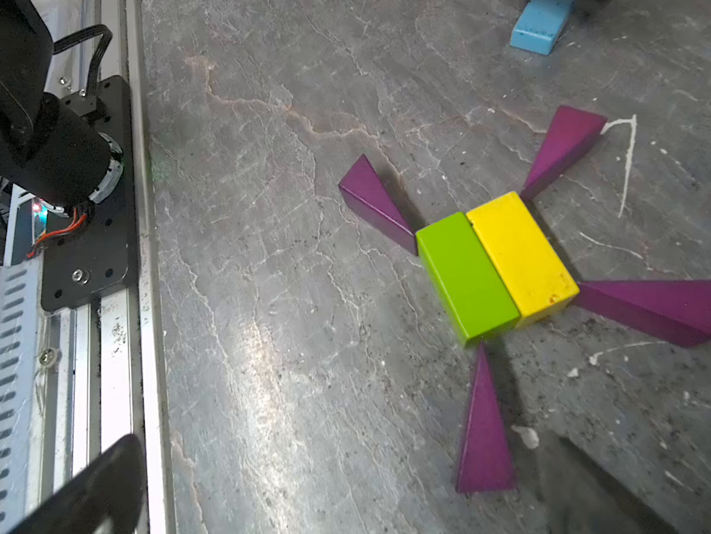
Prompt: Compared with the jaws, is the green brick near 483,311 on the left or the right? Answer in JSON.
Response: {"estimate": "right"}

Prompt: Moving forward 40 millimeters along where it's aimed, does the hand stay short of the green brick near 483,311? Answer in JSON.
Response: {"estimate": true}

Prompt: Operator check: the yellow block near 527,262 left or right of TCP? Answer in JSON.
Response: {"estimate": "right"}

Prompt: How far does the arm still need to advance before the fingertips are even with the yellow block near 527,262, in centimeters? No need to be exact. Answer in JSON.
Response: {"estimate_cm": 11}

